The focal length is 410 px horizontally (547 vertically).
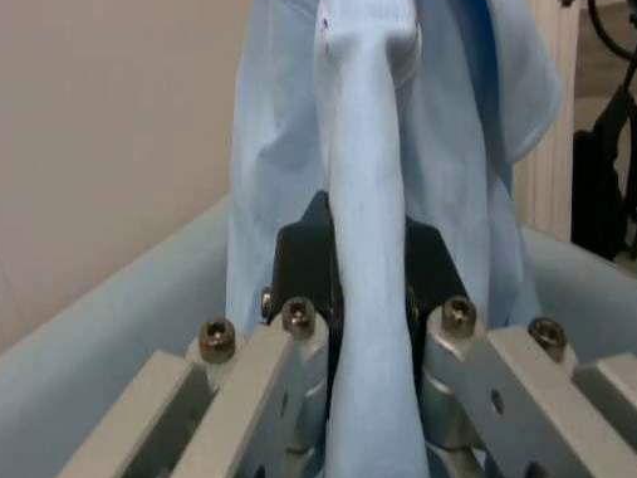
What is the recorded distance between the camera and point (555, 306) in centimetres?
69.7

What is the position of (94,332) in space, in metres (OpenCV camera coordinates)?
(-0.294, 0.092, 0.529)

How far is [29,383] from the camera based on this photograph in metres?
0.47

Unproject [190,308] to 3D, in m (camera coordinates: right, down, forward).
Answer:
(-0.195, 0.079, 0.618)

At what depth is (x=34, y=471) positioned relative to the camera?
1.534ft

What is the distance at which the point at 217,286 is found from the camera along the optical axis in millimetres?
657

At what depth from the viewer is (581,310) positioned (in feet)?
2.23

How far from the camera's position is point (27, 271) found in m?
0.55

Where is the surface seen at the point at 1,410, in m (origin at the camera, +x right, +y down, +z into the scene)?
(-0.359, 0.146, 0.454)

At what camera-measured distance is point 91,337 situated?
1.718 feet

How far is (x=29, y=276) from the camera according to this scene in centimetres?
54.9

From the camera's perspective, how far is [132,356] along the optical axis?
0.55 metres
